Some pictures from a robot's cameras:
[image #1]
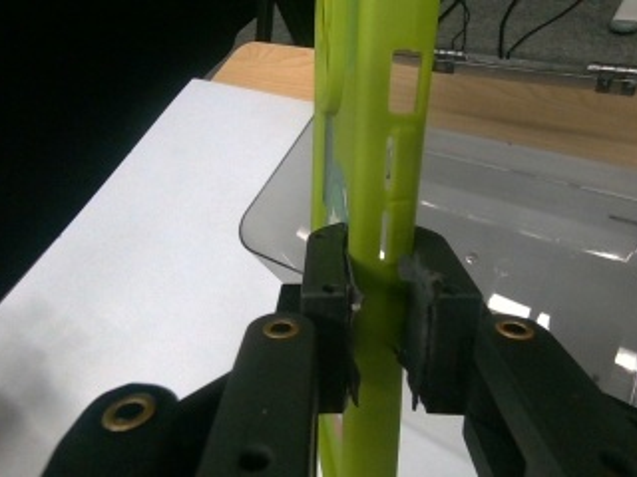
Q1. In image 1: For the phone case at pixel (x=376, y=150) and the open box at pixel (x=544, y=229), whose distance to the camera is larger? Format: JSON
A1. {"result": "open box"}

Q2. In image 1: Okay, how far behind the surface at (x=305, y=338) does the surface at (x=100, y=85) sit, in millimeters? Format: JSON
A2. {"result_mm": 764}

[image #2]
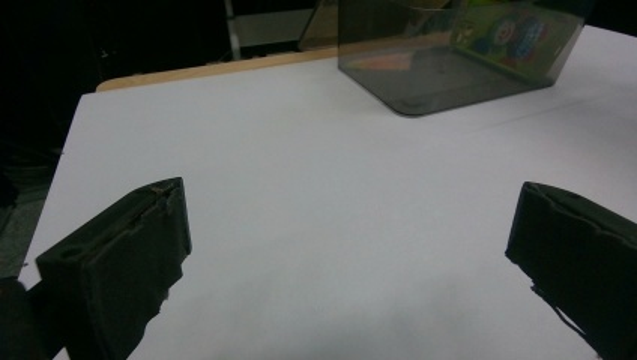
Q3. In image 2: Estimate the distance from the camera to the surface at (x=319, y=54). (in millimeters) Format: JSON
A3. {"result_mm": 476}

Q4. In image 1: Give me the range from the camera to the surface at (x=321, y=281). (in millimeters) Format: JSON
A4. {"result_mm": 83}

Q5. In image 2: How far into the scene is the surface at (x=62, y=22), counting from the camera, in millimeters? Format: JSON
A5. {"result_mm": 1057}

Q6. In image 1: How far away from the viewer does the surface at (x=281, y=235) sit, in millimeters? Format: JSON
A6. {"result_mm": 276}

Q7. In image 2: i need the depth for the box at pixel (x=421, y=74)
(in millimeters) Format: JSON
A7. {"result_mm": 291}

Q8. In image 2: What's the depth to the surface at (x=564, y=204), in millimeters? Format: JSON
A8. {"result_mm": 74}

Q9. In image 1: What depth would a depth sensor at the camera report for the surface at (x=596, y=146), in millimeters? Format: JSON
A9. {"result_mm": 317}

